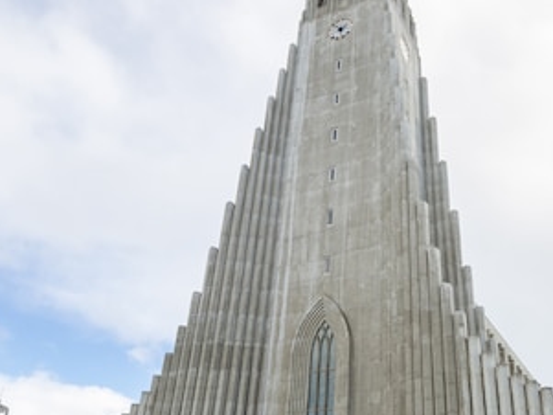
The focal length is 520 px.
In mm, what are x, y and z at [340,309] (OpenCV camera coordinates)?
(3502, 5355, 27415)

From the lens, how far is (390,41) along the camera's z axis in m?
34.9

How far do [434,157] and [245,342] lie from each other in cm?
1665

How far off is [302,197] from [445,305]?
12351 mm

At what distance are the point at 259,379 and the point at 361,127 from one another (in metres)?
16.1

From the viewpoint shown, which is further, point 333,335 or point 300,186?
point 300,186

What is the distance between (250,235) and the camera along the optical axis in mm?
32183

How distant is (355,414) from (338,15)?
28.8 meters

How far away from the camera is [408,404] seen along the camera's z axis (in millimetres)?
22467

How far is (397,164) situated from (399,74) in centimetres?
729

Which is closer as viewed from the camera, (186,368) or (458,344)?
(458,344)

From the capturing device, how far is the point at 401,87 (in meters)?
32.7

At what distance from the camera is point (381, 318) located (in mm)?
25728

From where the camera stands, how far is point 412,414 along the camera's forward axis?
2223 cm

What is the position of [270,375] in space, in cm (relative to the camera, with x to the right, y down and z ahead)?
(-11, 884, 2806)

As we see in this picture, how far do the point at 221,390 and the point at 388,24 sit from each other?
25.8m

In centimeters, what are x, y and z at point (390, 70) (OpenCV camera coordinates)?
(748, -889, 3338)

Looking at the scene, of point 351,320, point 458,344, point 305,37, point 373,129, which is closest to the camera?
point 458,344

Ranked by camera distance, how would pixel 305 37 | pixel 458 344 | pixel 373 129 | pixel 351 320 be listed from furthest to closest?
pixel 305 37, pixel 373 129, pixel 351 320, pixel 458 344

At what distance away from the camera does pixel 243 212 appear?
33037mm

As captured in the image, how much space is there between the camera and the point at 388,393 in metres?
23.7

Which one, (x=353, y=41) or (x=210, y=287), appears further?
(x=353, y=41)

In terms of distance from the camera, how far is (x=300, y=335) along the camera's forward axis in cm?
2807
